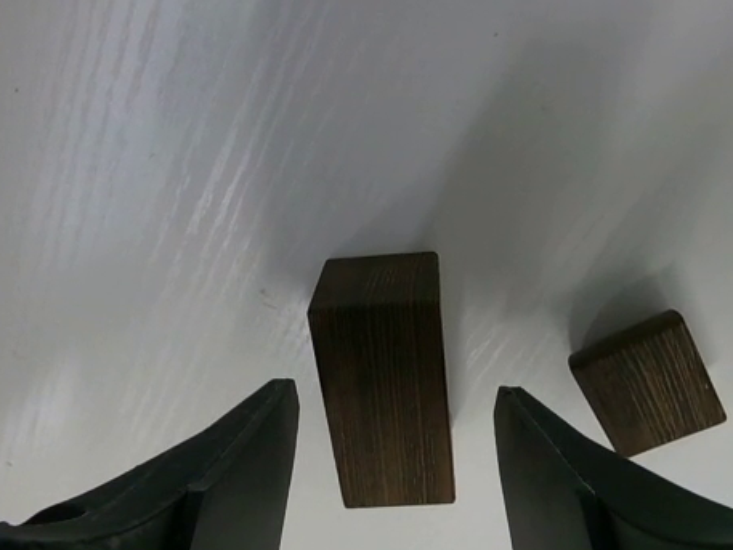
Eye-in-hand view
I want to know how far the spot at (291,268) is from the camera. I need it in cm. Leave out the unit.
16.7
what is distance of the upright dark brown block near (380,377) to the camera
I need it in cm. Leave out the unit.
13.0
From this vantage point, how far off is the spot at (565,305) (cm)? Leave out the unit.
16.4
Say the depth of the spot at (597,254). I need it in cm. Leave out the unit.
15.7
